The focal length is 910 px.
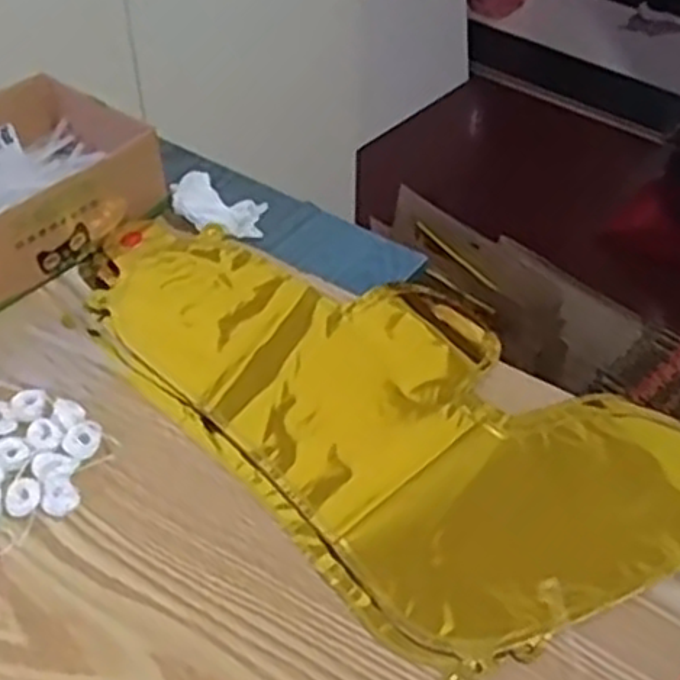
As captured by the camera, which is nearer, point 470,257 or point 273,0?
point 470,257

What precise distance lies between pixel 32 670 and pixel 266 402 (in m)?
0.190

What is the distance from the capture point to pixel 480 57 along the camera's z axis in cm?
268.5

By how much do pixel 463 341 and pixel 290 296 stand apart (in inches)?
5.00

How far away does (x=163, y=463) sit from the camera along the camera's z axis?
547 mm

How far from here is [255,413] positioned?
566mm

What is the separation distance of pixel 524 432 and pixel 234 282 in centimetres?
22.9

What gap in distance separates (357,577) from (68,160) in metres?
0.400

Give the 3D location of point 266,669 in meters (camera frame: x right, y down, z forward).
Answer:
(-0.034, 0.159, 0.458)

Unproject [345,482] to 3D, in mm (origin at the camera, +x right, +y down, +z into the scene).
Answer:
(5, 81, 531)

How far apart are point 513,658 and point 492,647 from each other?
1.2cm

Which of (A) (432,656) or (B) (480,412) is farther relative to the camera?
(B) (480,412)

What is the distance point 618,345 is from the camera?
98.2 centimetres

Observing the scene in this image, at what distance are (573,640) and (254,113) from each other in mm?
1293

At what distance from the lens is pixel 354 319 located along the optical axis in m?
0.625

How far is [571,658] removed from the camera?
0.455m

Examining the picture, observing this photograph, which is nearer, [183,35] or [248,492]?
[248,492]

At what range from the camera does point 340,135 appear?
65.70 inches

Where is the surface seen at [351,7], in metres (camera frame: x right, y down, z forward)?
(0.021, -0.556, 1.507)

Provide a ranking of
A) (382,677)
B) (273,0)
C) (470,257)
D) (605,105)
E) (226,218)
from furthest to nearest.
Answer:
(605,105) > (273,0) > (470,257) > (226,218) > (382,677)

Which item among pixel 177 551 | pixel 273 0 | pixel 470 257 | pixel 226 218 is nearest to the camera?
pixel 177 551

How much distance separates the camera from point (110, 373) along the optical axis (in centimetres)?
59.3

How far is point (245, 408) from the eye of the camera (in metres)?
0.569
